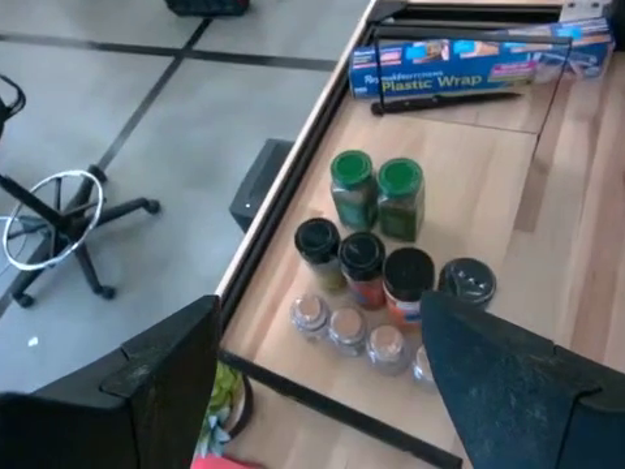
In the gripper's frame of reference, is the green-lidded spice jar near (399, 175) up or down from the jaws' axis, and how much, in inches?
Down by 1.1 in.

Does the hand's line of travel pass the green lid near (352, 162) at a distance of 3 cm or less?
Nope.

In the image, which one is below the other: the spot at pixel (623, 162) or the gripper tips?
The gripper tips.

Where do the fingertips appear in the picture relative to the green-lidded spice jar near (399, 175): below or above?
Below.

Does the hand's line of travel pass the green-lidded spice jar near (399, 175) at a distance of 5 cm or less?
Nope.

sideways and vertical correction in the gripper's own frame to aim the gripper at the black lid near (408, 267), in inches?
Right by 4.0 in, down by 3.7 in.

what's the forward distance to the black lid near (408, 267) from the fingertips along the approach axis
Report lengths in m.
0.239 m.

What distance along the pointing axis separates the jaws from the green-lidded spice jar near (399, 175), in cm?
31.9 cm.

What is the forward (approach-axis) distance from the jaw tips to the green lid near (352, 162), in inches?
13.7 in.

